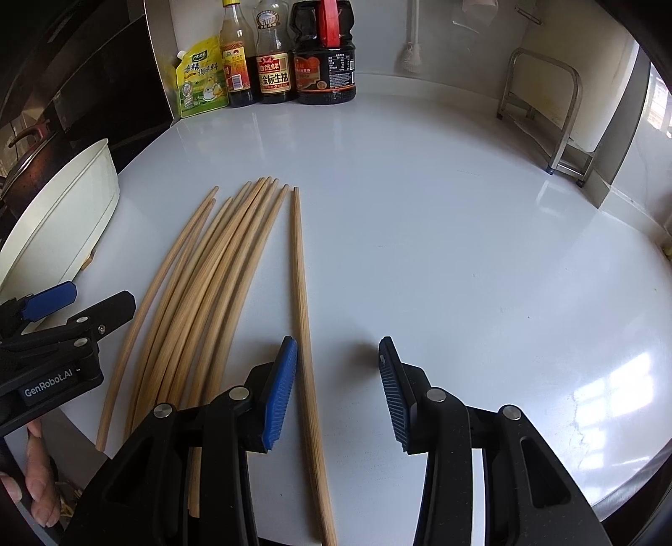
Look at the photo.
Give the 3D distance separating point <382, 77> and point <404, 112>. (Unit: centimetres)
About 13.0 cm apart.
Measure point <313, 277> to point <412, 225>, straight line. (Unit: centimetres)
Roughly 8.2 cm in a straight line.
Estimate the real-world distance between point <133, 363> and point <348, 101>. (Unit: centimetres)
They're about 44.7 cm apart.
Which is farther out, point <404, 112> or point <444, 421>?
Point <404, 112> is farther.
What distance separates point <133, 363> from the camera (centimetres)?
I'd say 12.4 cm.
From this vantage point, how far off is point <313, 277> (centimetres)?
It's about 15.5 cm away.
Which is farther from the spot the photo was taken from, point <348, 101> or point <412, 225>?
point <348, 101>
